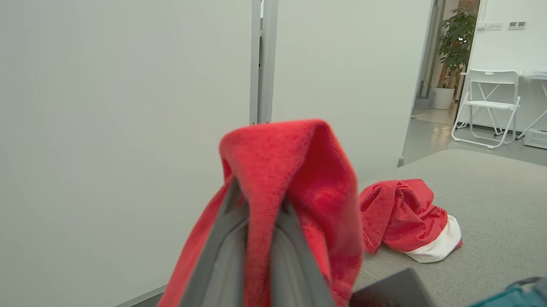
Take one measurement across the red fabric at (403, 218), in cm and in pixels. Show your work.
Physical span ≈ 12.4 cm
Edge pixels: (401, 181), (406, 252)
Span in the image = sqrt((406 - 401)^2 + (252 - 181)^2) = 71 px
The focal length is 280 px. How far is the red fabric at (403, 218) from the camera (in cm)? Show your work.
Depth = focal length * physical span / span in the image = 280 * 12.4 / 71 = 48.9 cm
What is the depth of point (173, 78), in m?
0.66
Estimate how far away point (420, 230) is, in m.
0.49
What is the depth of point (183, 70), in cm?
67.0
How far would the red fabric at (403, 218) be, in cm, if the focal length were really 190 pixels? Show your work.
Depth = focal length * physical span / span in the image = 190 * 12.4 / 71 = 33.2 cm
